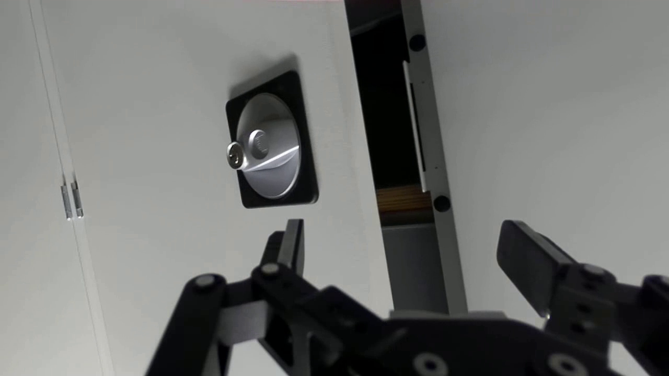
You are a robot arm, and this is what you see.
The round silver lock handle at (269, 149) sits 0.237 m from the camera.
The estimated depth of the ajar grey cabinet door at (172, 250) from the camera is 0.489 m.
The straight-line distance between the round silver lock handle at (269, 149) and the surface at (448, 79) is 0.169 m.
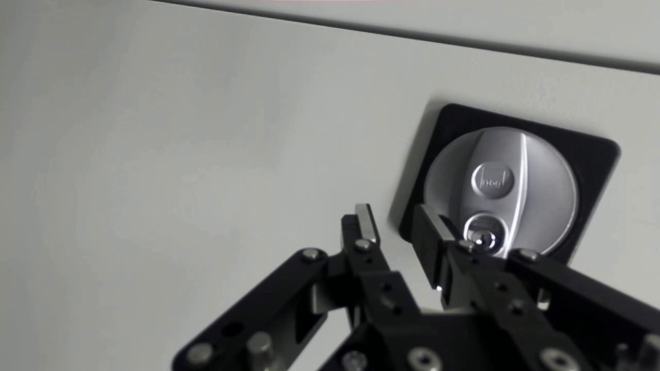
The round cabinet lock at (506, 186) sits 0.183 m from the camera.
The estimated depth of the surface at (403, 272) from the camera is 0.225 m.
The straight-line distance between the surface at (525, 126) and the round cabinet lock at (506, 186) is 0.035 m.
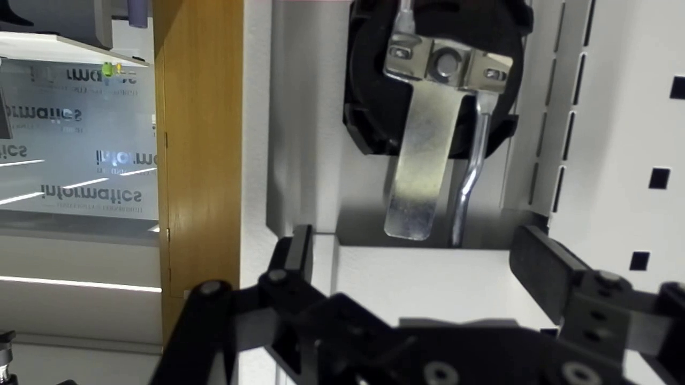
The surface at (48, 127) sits 2.649 m from the camera.
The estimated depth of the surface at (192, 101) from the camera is 2.394 m.
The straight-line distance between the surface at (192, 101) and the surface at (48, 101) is 1.146 m.
